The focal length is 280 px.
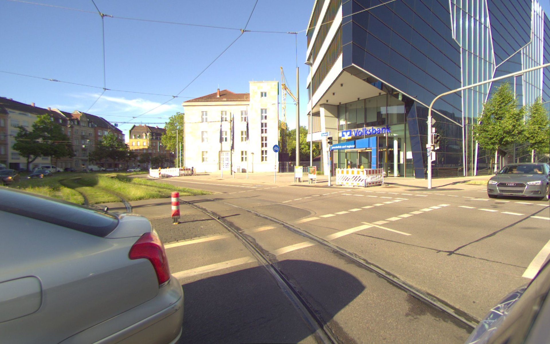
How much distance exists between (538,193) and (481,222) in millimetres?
5884

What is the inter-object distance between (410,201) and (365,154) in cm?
2792

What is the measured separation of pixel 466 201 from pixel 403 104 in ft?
70.4

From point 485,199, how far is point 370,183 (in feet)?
29.4

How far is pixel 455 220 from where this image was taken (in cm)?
696

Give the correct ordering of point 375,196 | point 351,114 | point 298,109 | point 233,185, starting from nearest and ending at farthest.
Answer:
1. point 375,196
2. point 233,185
3. point 298,109
4. point 351,114

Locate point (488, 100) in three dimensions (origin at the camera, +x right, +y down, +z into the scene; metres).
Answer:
(16.44, -4.96, 21.53)

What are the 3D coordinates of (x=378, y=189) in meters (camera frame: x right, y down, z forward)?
(5.61, 1.04, 14.86)

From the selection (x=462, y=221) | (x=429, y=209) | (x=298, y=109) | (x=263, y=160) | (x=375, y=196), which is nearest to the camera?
(x=462, y=221)

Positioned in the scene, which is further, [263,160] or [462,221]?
[263,160]

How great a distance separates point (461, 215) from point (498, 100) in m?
18.7

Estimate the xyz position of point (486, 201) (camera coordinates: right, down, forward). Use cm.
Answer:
(749, 111, 992)

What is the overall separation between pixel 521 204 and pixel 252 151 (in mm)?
42503

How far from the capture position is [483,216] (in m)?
7.38

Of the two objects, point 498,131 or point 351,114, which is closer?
point 498,131

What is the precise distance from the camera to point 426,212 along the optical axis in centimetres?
816

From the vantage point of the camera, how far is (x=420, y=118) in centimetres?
2375

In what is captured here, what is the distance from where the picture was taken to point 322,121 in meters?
33.7

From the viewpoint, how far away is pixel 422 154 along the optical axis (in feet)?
79.1

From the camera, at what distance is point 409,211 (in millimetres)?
8241

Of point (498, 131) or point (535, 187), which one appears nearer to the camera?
point (535, 187)

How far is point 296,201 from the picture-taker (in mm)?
11419

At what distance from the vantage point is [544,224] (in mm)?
6411
